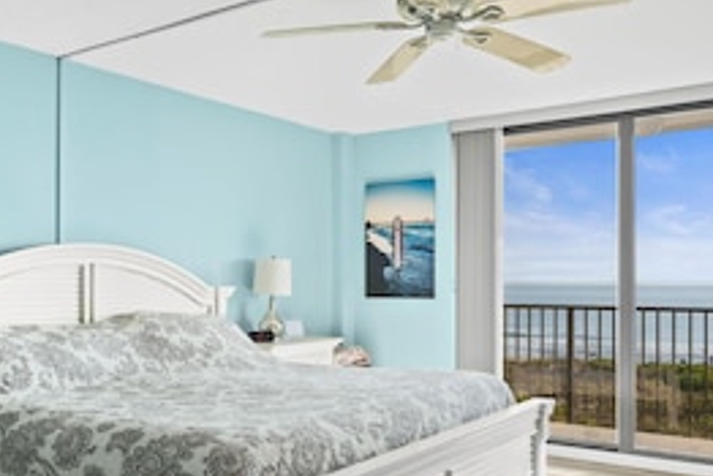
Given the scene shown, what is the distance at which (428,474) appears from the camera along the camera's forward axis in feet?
8.71

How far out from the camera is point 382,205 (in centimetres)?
610

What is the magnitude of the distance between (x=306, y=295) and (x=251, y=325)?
0.69 m

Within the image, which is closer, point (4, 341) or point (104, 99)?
point (4, 341)

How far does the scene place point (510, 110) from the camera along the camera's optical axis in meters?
5.41

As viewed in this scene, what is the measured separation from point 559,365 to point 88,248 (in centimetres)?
419

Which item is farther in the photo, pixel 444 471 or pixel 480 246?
pixel 480 246

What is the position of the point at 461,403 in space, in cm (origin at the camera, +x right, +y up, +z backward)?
(43, -70, -319)

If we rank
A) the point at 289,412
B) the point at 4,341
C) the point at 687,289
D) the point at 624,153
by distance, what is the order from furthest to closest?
the point at 687,289
the point at 624,153
the point at 4,341
the point at 289,412

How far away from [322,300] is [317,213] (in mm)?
700

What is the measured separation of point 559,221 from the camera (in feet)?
25.1

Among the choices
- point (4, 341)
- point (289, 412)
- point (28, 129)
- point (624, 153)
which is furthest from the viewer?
point (624, 153)

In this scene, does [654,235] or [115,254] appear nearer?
[115,254]

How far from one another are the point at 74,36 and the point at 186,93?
3.78 ft

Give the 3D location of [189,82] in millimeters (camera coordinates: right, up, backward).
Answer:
(-1034, 942, -4693)

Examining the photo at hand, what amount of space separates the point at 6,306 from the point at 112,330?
0.53m

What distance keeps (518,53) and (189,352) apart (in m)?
2.21

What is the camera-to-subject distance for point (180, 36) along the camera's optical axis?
3834mm

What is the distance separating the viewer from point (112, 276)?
426 centimetres

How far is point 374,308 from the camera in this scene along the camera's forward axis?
6.09 meters

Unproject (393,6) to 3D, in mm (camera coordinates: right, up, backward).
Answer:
(158, 1034, -3489)

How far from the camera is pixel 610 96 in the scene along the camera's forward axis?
16.6 feet

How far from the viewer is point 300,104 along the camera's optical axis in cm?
525
